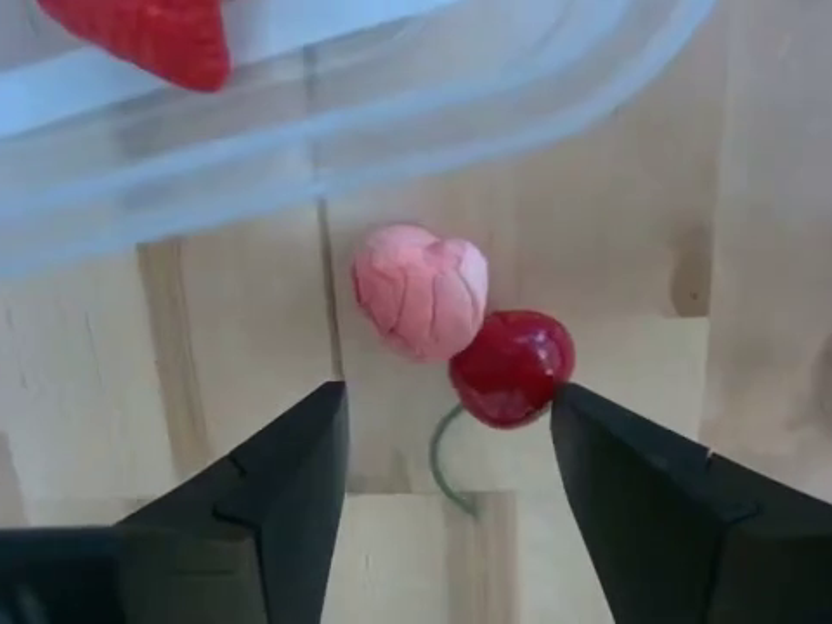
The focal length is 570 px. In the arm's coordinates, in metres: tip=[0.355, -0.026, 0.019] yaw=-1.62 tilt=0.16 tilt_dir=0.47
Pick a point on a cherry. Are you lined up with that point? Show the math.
Cherry: pixel (513, 368)
Spot straight below the gripper: (466, 387)
Error right in the picture ≈ 0.010 m
Error up in the picture ≈ 0.005 m
Picture right, in the arm's axes = (cos(yaw), sin(yaw)) = (cos(-1.62), sin(-1.62)) = (-0.049, -0.999)
Picture up, in the arm's axes = (-sin(yaw), cos(yaw)) = (0.999, -0.049)
Move = error right · picture right + error up · picture up = 0.010 · (-0.049, -0.999) + 0.005 · (0.999, -0.049) = (0.005, -0.010) m
Target = tip + move = (0.355, -0.026) + (0.005, -0.010) = (0.360, -0.036) m
Distance to move = √(0.005² + (-0.010)²) = 0.011 m
Lined up (within 0.02 m)? 0.011 < 0.02, so yes
